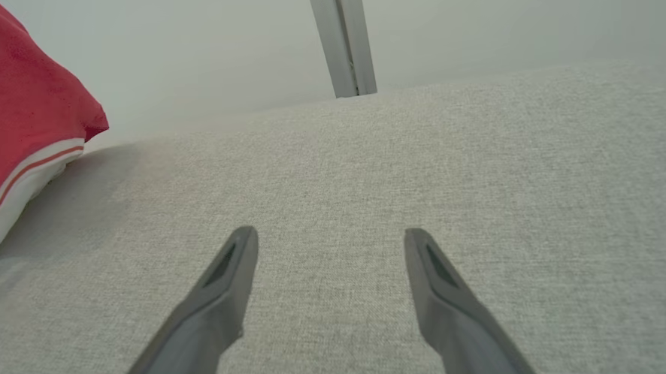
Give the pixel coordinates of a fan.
not in the image
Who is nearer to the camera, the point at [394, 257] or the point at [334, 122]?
the point at [394, 257]
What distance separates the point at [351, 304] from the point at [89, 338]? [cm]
about 14.2 cm
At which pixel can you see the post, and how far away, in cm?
[337, 14], 59.8 cm
